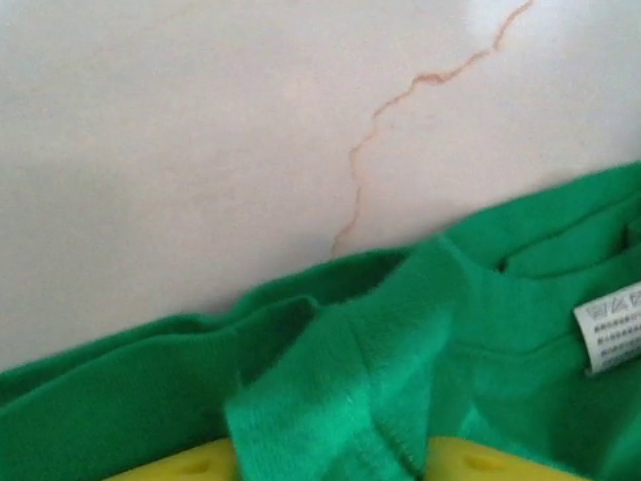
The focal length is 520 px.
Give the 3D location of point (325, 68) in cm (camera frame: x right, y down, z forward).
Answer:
(0.1, -3.4, 10.3)

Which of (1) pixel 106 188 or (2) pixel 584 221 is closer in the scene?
(1) pixel 106 188

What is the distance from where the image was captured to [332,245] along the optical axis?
105mm

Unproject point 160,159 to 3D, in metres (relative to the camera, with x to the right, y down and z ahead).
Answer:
(-0.027, -0.014, 0.089)

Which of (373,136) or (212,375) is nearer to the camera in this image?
(212,375)

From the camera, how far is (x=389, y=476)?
8.0 cm

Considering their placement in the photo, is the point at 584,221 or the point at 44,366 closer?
the point at 44,366

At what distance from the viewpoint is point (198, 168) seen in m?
0.09

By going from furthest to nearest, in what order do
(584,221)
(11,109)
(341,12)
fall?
(584,221), (341,12), (11,109)

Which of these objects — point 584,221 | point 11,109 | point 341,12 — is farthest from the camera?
point 584,221

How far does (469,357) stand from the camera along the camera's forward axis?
11.0cm

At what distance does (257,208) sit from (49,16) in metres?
0.04

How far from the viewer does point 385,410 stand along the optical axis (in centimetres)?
7.7

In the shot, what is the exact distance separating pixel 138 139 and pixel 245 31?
1.10 inches

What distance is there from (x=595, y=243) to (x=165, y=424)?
109 millimetres

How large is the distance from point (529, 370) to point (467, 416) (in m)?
0.02

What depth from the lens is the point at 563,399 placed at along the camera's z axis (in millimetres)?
120

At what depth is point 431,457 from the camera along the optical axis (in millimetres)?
83

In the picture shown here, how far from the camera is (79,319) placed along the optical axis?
83mm

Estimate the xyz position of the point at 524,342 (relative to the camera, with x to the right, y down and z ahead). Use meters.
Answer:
(0.046, 0.023, 0.116)

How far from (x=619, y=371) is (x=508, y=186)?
53 millimetres

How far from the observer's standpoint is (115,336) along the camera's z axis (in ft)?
0.28

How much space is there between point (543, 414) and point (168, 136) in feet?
0.33
